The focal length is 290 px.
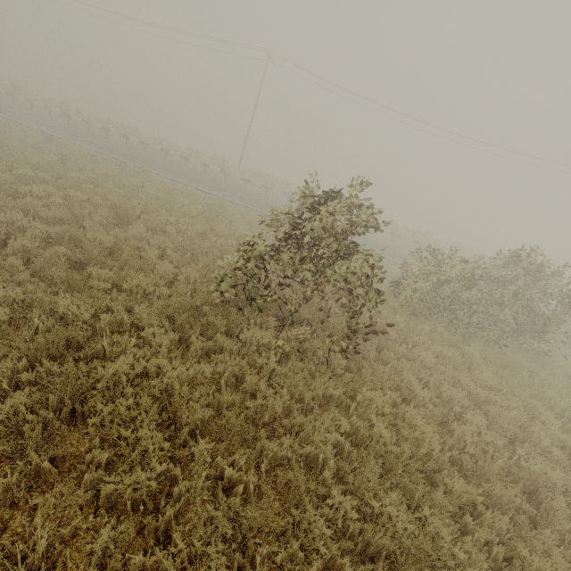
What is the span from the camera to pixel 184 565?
2.72 m

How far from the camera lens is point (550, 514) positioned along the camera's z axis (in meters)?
4.25

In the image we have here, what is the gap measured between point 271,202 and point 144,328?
60.5ft

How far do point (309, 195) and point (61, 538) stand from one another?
19.0 ft

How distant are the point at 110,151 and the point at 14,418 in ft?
73.3

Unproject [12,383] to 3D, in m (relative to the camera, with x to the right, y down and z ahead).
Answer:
(-3.59, 1.29, 3.76)

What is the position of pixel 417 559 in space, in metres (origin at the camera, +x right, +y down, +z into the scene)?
(1.49, 3.11, 3.24)

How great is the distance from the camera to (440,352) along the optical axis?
337 inches

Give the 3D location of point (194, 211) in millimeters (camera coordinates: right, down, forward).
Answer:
(-4031, -3245, 12586)

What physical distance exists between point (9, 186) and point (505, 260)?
17030 millimetres

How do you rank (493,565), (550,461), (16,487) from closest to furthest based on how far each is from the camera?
(16,487), (493,565), (550,461)

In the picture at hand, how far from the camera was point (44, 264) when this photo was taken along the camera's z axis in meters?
6.03

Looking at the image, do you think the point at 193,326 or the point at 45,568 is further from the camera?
the point at 193,326

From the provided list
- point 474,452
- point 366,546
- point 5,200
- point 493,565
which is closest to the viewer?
point 366,546

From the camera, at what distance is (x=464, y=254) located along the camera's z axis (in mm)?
29047

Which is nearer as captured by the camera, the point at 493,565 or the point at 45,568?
the point at 45,568

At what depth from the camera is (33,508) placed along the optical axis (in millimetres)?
2898

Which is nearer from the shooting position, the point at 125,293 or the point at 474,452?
the point at 474,452

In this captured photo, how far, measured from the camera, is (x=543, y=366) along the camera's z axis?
9.88 meters

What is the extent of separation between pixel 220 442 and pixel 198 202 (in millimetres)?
12801

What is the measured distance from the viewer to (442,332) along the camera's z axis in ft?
33.6

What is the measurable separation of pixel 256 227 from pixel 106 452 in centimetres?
1160
